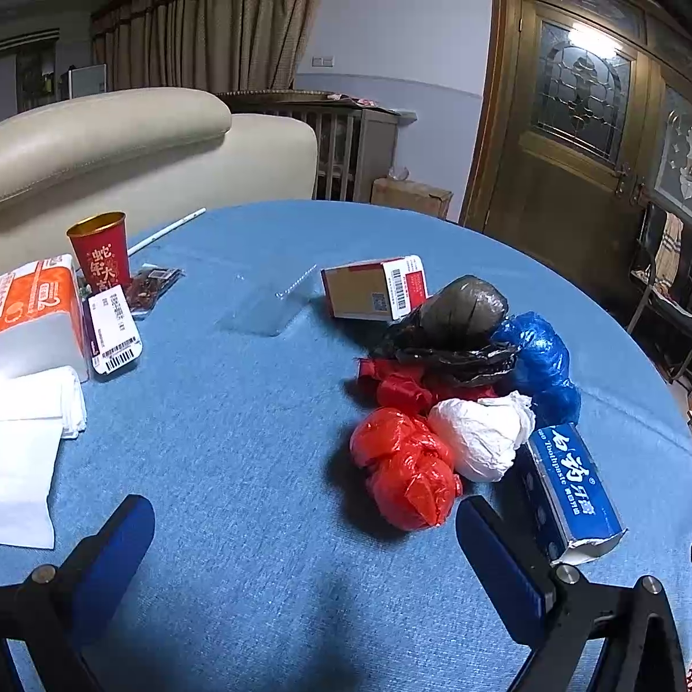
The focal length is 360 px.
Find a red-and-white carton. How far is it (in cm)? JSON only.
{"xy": [375, 288], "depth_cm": 26.6}
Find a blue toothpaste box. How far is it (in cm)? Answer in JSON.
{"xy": [569, 486], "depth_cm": 16.1}
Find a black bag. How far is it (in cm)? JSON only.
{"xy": [459, 323], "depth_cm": 20.1}
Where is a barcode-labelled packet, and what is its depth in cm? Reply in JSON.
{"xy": [113, 330], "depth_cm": 27.5}
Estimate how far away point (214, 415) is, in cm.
24.1
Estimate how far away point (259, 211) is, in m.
0.564
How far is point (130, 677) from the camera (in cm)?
11.7
